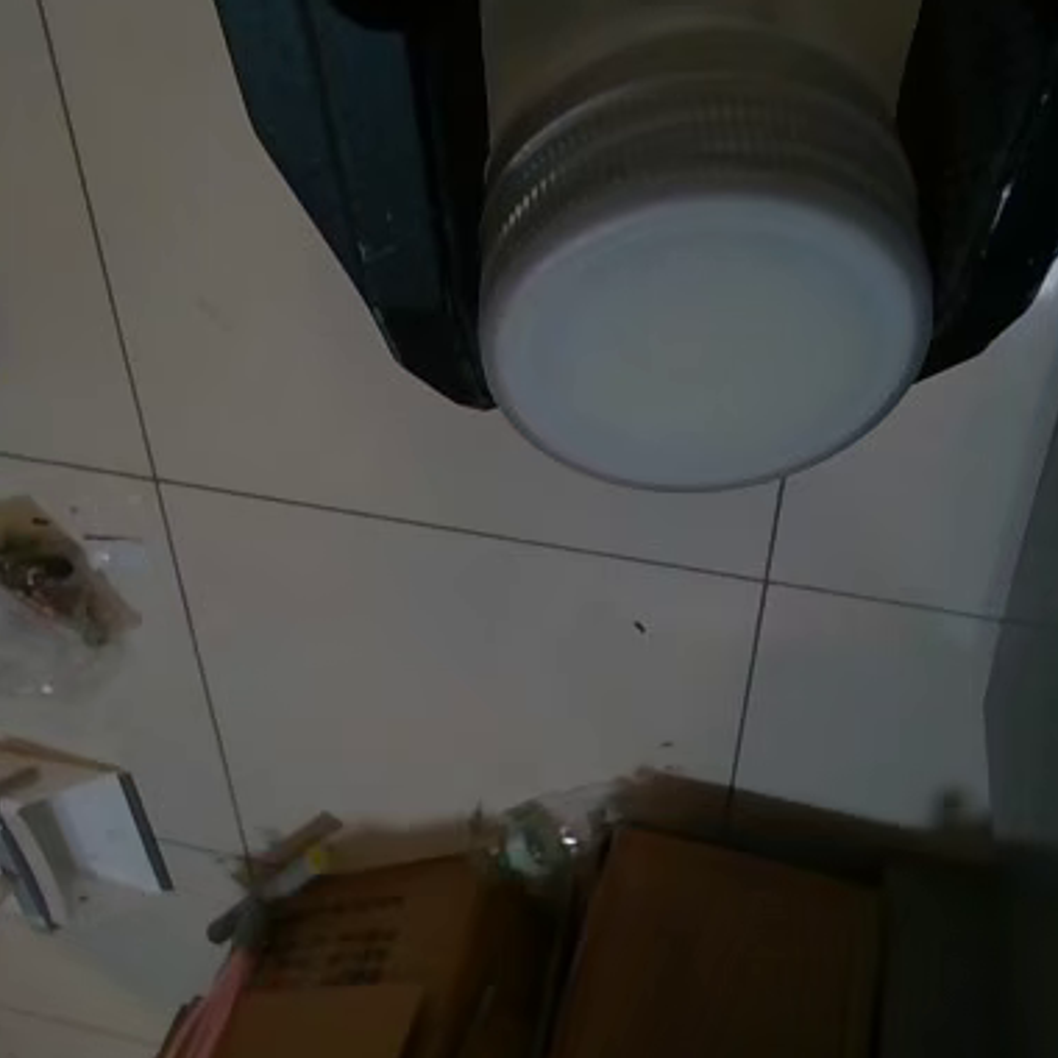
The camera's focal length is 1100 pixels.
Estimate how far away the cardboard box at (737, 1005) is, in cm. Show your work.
Actual span ~ 27.7 cm
Opposite edges: (568, 991), (876, 1018)
Span in the image = sqrt((876 - 568)**2 + (1018 - 991)**2) = 309 px
Depth = focal length * actual span / span in the image = 1100 * 27.7 / 309 = 98.6 cm
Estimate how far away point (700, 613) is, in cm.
101.4
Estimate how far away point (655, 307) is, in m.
0.079
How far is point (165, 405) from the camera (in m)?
1.015
